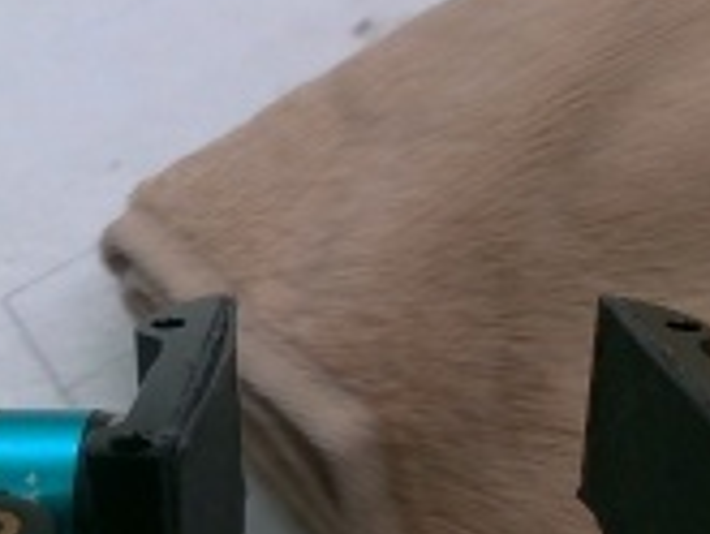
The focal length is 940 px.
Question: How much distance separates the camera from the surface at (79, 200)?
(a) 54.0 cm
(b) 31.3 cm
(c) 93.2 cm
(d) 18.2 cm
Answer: d

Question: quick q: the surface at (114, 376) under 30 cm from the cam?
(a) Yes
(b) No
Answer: a

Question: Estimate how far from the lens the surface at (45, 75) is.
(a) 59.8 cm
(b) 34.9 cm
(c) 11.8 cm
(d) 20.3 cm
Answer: d

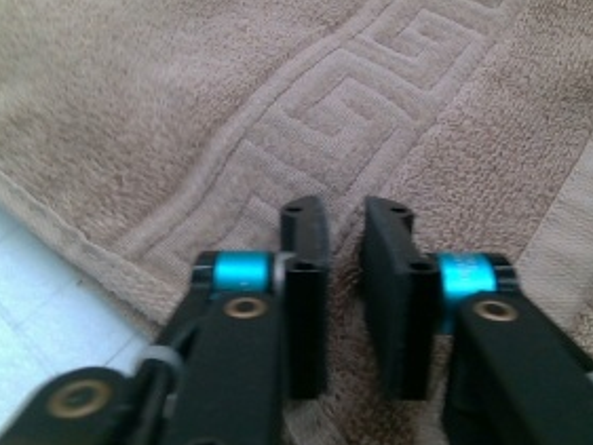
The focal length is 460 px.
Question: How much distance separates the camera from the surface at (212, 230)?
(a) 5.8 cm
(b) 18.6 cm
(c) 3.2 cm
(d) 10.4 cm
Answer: d

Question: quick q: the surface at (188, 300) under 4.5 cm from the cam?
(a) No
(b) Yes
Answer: a

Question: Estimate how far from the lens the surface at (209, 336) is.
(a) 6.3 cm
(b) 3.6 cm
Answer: a

